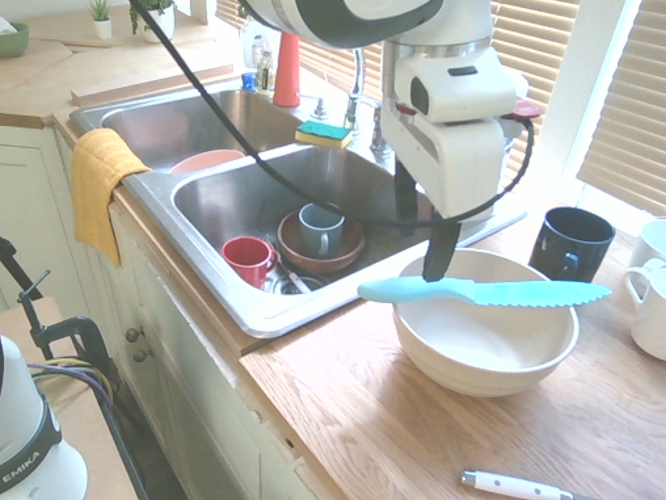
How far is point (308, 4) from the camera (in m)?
0.331
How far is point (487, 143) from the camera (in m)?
0.371
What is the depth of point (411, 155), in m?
0.467
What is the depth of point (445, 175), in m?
0.380
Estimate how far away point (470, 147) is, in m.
0.371
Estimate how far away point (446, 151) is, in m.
0.372
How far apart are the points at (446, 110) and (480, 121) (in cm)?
3.3
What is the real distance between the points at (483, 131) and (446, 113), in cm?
3.2
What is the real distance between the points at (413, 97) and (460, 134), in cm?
4.8
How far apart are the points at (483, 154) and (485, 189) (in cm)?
2.8
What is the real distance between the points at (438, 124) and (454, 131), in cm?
1.3
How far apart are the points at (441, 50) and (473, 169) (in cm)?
9.3
